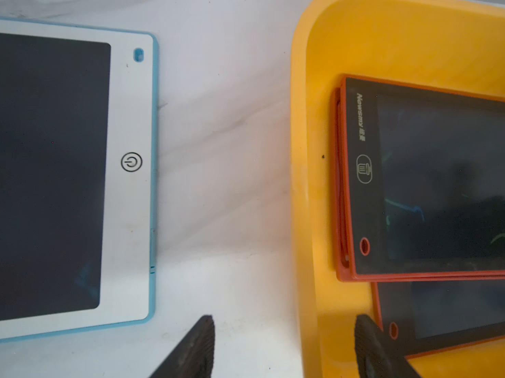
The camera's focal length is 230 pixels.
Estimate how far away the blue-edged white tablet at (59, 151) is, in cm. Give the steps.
Actual size ≈ 18.6 cm
Edge pixels: (59, 25), (59, 330)
Size in the image = 330 - 25 = 305 px
Depth = focal length · actual size / size in the image = 230 · 18.6 / 305 = 14.0 cm
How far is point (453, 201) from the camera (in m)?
0.176
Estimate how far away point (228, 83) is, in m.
0.180
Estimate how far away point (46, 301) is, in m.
0.133
